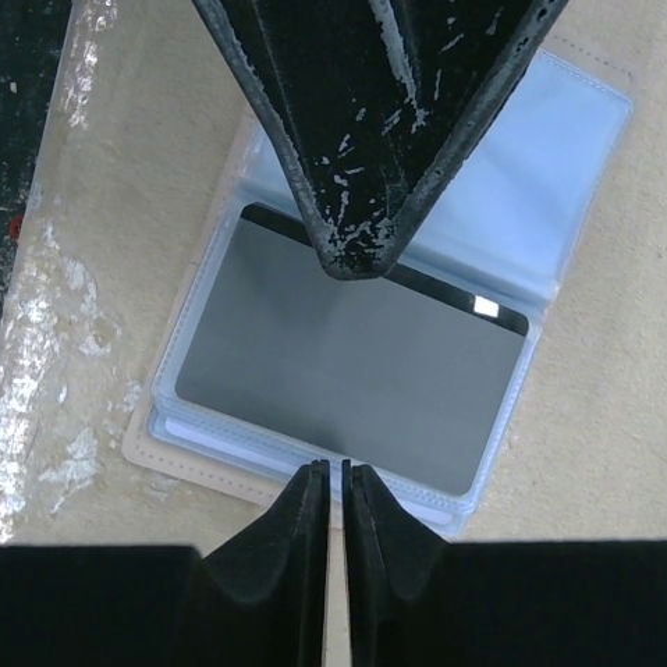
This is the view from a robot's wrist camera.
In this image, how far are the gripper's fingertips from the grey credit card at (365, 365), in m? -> 0.029 meters
